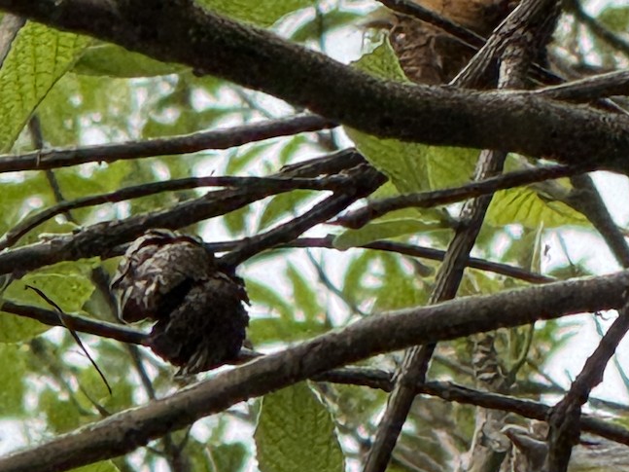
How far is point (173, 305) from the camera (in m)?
3.41
